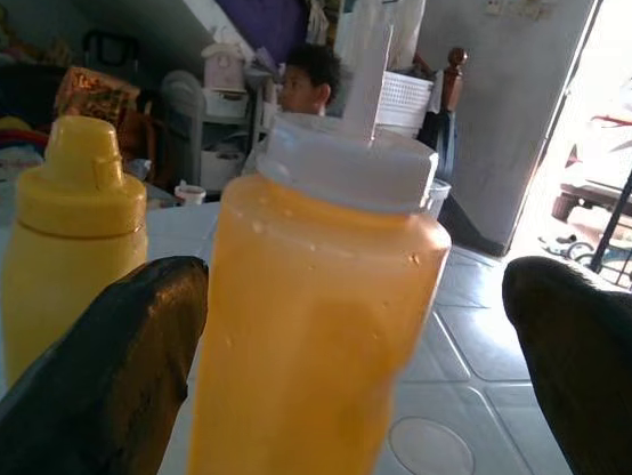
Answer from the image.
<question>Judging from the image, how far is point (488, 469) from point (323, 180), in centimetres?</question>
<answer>About 20.9 centimetres, straight-line.</answer>
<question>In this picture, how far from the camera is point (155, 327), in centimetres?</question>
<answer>It's roughly 7.1 centimetres from the lens.</answer>
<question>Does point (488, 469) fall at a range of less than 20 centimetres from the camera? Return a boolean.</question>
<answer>False</answer>
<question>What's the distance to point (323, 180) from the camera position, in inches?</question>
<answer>It's roughly 4.0 inches from the lens.</answer>
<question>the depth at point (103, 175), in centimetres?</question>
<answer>Point (103, 175) sits about 14.6 centimetres away.</answer>
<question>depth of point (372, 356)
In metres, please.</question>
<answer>It's about 0.108 metres away.</answer>
